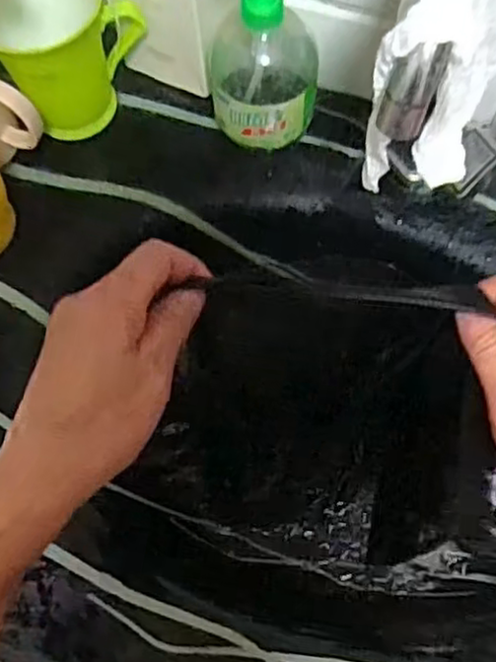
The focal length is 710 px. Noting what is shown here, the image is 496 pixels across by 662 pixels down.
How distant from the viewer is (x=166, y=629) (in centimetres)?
48.2

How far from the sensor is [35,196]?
0.598m

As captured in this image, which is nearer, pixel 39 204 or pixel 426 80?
pixel 426 80

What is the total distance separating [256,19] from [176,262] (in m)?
0.244

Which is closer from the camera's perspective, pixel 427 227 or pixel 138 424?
pixel 138 424

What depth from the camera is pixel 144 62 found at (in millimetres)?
601

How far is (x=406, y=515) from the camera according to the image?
1.704 ft

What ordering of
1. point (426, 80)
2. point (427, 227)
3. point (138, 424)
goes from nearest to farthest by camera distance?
point (138, 424) < point (426, 80) < point (427, 227)

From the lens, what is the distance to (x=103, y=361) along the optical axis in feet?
1.020

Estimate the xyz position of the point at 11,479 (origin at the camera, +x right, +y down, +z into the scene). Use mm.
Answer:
(-99, 63, 301)

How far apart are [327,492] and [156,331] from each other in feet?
0.818

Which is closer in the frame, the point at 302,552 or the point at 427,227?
the point at 302,552

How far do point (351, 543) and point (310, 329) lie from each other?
16.7 centimetres

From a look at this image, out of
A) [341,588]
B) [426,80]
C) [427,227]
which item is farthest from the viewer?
[427,227]

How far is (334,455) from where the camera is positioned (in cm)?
53.5

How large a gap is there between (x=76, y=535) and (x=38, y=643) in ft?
0.248

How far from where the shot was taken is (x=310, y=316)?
22.36 inches

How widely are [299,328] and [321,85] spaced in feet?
0.648

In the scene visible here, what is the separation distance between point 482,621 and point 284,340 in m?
0.251

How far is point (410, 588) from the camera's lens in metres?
0.508

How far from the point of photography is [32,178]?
596mm

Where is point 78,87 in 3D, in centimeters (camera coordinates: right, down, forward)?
(-13.8, -19.8, 58.1)

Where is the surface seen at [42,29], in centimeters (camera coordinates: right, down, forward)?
(-16.4, -24.2, 57.6)
